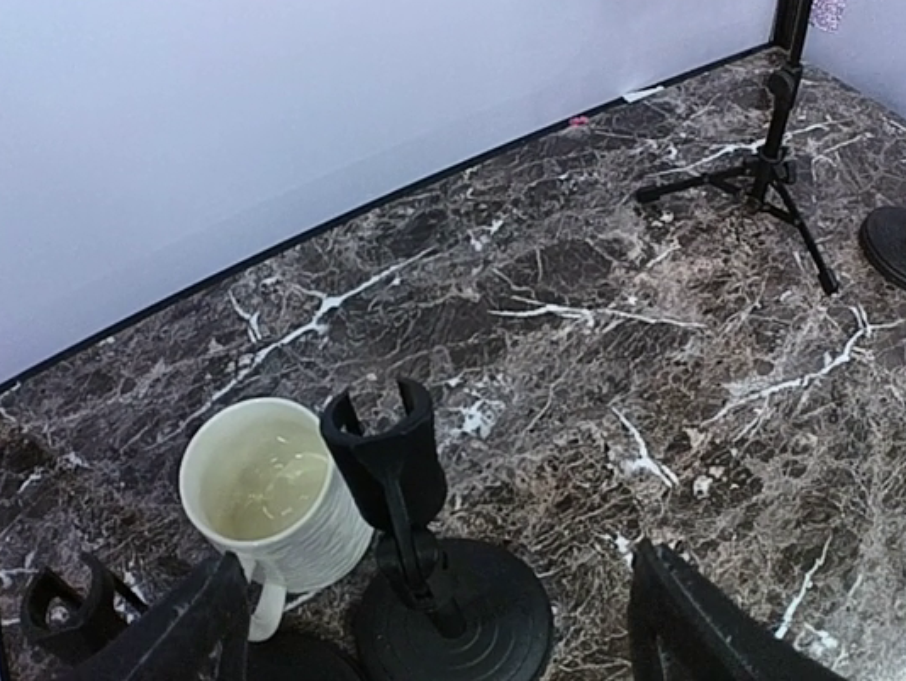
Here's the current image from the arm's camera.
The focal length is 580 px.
Question: If a fog effect that thickens with distance were added to this image, which of the empty clip or the mug would stay more clearly visible?
Answer: The empty clip.

Question: Does hugging the right side of the frame give less or more clearance from the mug than hugging the left side?
Answer: More.

Question: With depth measured from the camera, does `depth(the empty clip) > depth(the mug)` hold?
Answer: No.

Question: Pushed sideways the long way to the frame's border, which border does the mug hit, right or left?
Answer: Right.

